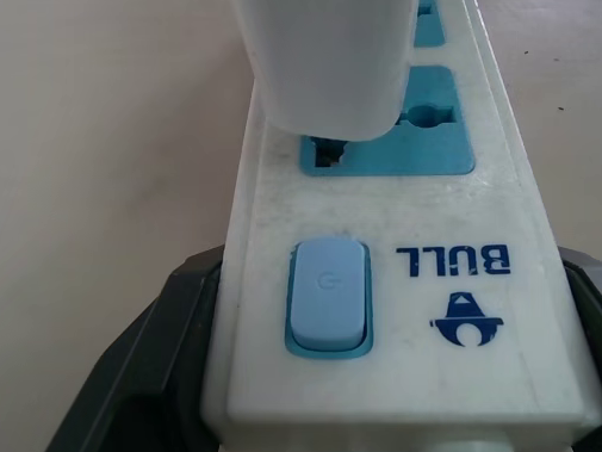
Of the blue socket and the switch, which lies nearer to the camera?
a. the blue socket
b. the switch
b
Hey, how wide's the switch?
1.1 cm
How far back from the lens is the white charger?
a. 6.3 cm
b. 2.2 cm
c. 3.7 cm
a
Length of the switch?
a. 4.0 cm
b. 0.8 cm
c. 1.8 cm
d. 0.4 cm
c
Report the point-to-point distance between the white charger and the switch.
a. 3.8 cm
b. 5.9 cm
a
